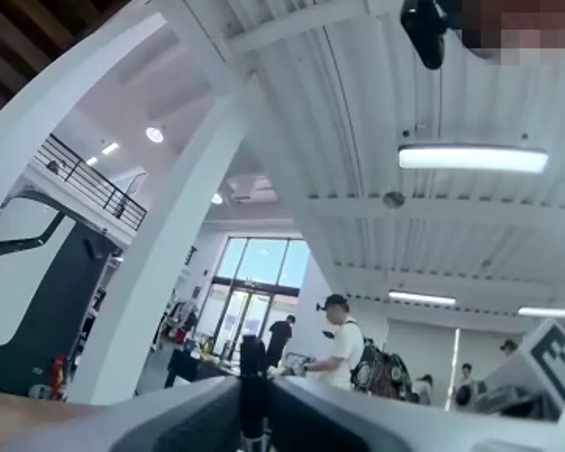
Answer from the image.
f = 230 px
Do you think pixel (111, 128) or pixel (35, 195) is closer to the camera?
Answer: pixel (35, 195)
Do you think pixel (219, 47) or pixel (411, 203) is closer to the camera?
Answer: pixel (219, 47)
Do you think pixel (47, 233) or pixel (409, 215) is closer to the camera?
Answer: pixel (47, 233)
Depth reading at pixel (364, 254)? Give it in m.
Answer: about 3.82 meters
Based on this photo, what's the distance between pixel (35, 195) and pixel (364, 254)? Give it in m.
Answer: about 4.01 meters
